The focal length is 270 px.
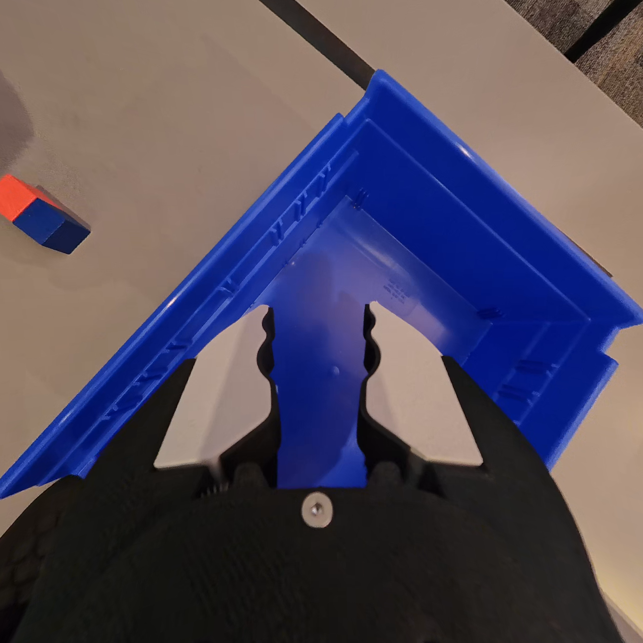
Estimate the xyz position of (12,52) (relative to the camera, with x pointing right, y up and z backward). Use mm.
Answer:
(-250, 218, -219)

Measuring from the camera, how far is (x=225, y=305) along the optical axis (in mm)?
179

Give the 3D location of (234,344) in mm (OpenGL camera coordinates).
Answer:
(-32, -9, -100)

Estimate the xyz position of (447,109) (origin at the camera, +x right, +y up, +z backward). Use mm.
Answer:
(123, 207, -263)

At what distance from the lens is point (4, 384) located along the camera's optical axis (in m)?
0.208

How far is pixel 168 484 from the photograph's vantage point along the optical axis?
0.191 ft

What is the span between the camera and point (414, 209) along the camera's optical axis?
20.5cm

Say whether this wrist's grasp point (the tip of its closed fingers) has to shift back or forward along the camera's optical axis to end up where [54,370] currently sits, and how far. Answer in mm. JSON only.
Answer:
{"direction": "forward", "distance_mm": 67}

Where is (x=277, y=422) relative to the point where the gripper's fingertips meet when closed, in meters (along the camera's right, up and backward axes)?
(-0.011, -0.035, 0.070)

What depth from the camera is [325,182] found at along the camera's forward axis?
17.6 centimetres

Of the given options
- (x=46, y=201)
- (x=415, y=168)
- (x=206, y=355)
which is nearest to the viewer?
(x=206, y=355)

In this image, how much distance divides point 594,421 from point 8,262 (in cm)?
53.8

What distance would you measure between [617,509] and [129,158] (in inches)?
21.88

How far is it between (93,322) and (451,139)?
28.3 centimetres

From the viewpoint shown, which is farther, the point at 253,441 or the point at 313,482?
the point at 313,482

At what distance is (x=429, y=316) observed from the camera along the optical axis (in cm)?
24.9

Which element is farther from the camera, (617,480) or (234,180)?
(617,480)

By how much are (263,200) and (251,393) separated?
9.9 cm

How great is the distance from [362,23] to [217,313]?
30.8cm

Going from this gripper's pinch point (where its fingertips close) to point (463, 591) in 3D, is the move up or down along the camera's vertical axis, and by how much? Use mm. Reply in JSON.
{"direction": "down", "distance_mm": 47}

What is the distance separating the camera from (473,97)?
0.267 metres

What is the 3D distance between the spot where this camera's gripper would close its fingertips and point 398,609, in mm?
117

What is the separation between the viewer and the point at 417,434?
6.8 centimetres

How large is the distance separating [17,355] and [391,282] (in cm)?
30.8

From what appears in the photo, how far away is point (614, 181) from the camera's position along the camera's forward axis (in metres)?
0.282

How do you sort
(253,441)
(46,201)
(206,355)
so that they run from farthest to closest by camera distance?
(46,201), (206,355), (253,441)

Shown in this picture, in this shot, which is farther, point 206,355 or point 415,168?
point 415,168
